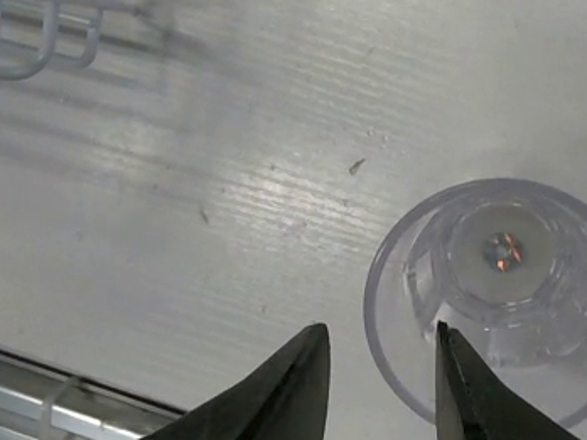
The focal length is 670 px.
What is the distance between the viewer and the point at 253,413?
0.095 meters

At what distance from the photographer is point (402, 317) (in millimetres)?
226

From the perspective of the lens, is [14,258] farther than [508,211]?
Yes

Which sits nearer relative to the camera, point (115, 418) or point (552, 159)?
point (552, 159)

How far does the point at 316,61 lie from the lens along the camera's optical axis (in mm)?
220

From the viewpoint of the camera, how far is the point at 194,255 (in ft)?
0.811

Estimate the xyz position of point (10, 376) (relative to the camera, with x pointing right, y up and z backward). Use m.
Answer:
(-0.112, -0.063, -0.281)

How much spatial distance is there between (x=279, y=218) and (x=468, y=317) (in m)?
0.074

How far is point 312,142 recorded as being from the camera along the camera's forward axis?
0.740ft

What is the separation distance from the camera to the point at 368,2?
8.34 inches

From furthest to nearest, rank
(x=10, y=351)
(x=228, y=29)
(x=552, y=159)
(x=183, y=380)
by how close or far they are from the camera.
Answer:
1. (x=10, y=351)
2. (x=183, y=380)
3. (x=228, y=29)
4. (x=552, y=159)

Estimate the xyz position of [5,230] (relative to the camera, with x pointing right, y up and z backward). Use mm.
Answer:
(-107, -4, -270)

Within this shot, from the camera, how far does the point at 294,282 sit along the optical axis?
23.7 centimetres

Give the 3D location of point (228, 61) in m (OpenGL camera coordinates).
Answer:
(-0.021, 0.052, -0.230)

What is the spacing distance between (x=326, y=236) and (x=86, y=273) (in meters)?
0.095

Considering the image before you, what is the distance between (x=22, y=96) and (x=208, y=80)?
0.071 meters

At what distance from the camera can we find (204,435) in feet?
0.286

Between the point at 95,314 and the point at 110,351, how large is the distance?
15 millimetres

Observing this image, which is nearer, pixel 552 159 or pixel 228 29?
pixel 552 159

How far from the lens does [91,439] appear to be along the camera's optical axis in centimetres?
27.4

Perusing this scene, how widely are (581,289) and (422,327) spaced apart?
5.5cm

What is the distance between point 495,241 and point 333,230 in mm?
55

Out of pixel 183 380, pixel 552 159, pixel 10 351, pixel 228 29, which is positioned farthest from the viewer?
pixel 10 351
